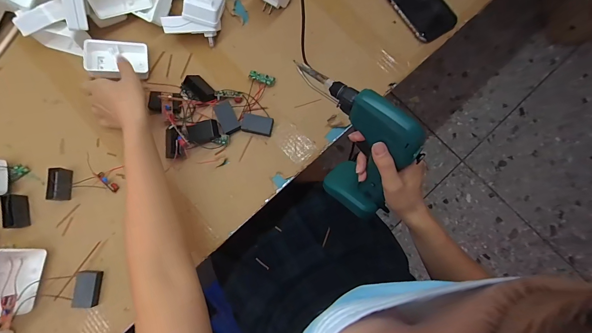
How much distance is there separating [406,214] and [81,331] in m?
0.495

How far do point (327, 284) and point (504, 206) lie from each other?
1041 mm

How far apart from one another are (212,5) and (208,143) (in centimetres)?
21.7

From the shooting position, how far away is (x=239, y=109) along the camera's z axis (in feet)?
1.604

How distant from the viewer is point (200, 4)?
45.6 cm

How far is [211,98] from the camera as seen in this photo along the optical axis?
0.481 metres

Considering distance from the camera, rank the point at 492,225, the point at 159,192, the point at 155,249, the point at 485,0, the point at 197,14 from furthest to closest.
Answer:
the point at 492,225 > the point at 485,0 > the point at 197,14 > the point at 159,192 > the point at 155,249

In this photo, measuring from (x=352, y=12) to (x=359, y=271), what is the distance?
486 millimetres

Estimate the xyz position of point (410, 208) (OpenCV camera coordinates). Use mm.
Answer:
(147, 54, 376)

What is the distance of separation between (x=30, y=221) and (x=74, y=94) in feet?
0.707

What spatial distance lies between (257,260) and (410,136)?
1.307ft

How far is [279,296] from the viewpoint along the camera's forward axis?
0.563 meters

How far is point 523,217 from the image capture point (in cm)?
122.7

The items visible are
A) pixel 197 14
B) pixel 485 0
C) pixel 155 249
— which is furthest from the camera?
pixel 485 0

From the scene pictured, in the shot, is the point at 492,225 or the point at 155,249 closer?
the point at 155,249

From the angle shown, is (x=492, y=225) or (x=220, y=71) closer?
(x=220, y=71)

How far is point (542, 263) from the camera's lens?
1.208 m

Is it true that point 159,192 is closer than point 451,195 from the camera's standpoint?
Yes

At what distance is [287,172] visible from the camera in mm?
480

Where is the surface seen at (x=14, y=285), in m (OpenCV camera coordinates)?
(-0.399, 0.168, 0.414)

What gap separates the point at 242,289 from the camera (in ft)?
1.915

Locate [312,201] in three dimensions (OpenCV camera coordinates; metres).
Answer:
(0.033, 0.071, 0.583)

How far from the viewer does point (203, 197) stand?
0.470 metres
